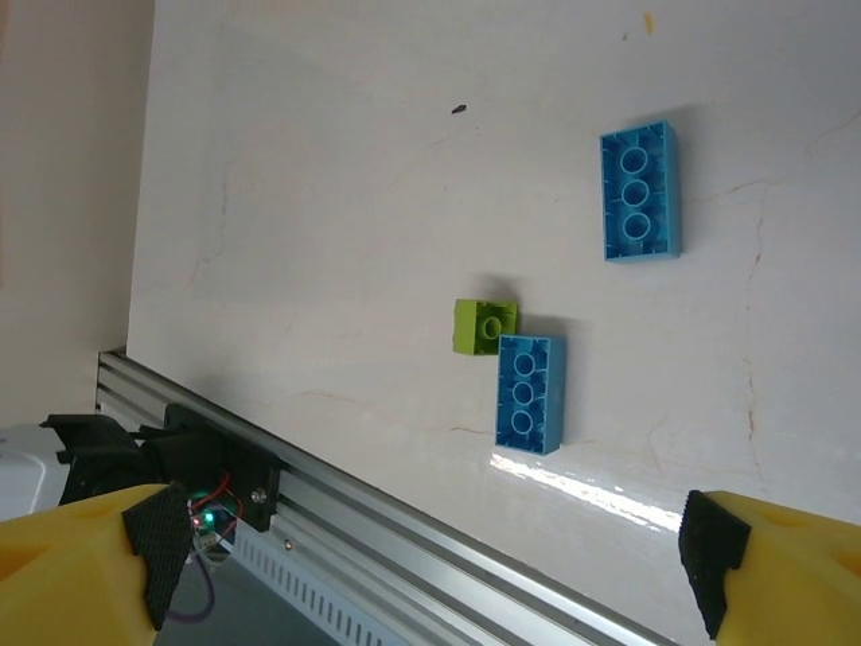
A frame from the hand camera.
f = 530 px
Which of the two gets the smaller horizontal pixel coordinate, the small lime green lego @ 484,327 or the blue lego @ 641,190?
the small lime green lego
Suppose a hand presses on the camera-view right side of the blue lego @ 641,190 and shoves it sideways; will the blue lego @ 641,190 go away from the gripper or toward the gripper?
toward the gripper
